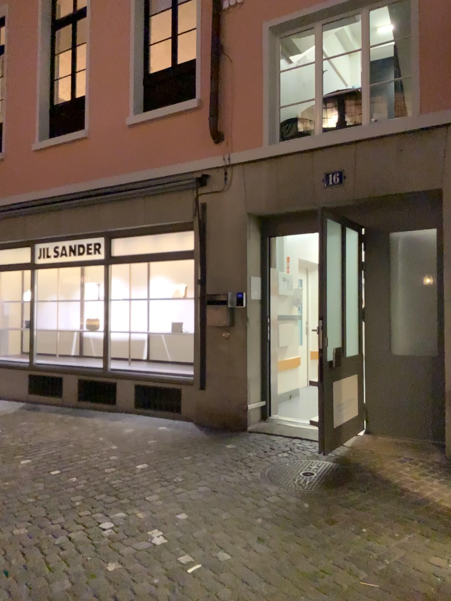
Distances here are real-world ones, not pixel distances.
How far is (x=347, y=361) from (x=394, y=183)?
1724 millimetres

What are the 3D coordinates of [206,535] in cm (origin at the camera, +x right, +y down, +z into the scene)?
(-11, 144, 300)

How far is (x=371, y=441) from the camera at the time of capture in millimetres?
4938

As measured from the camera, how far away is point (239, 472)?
13.4 ft

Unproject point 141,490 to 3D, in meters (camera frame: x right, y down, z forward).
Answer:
(-0.62, 1.46, 3.71)

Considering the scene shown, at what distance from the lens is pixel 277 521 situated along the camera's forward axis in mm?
3162

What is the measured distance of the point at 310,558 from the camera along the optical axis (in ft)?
8.84

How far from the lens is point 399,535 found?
293 cm

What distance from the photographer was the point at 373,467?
13.7 ft

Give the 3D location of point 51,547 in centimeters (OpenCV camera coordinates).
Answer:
(-99, 146, 289)

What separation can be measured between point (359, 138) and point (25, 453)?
4.40 meters

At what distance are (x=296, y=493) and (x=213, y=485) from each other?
619mm

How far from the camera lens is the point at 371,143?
487 centimetres

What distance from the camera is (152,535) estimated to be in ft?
9.86

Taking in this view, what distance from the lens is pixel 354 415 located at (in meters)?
4.84
